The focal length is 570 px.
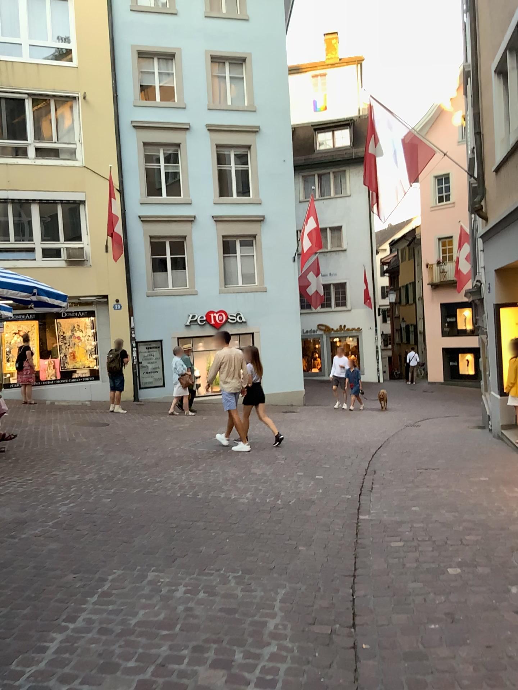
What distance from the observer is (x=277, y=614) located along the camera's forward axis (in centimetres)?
298

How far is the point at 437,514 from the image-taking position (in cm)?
462

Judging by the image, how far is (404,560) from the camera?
3.69 m

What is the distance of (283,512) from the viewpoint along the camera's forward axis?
4809 millimetres

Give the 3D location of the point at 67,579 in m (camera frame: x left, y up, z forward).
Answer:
(1.12, -1.42, 3.37)

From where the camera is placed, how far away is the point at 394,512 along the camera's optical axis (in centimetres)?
475

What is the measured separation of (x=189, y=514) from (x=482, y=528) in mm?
2266

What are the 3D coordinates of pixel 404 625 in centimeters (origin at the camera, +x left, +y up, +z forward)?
(-73, -143, 285)

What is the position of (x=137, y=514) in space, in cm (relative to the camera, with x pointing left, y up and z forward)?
(97, -143, 463)

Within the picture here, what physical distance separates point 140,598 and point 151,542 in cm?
90

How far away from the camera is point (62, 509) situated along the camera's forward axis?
473cm

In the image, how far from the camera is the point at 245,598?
3.16 meters

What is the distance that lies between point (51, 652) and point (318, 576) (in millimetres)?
1583

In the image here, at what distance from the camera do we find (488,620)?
2.84m

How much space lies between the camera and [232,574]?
3496 mm
